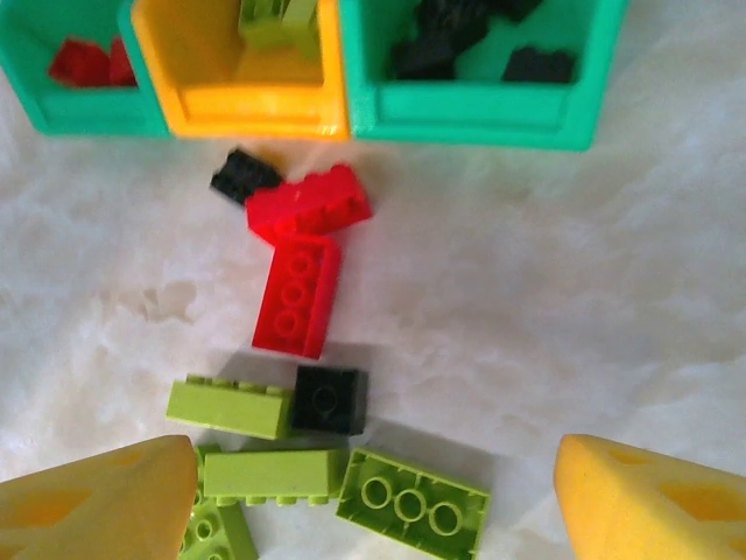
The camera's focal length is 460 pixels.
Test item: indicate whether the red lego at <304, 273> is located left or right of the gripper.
left
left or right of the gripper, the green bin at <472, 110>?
right
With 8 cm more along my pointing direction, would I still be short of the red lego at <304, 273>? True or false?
true
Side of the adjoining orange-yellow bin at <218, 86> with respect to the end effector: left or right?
left
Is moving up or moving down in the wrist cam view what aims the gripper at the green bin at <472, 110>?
up
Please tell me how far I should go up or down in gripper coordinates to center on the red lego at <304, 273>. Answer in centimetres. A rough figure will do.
3 cm down
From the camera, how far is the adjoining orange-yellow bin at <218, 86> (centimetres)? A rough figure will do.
26 cm
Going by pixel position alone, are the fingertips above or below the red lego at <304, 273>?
below
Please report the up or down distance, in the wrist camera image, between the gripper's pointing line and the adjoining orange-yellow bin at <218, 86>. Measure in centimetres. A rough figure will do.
6 cm up
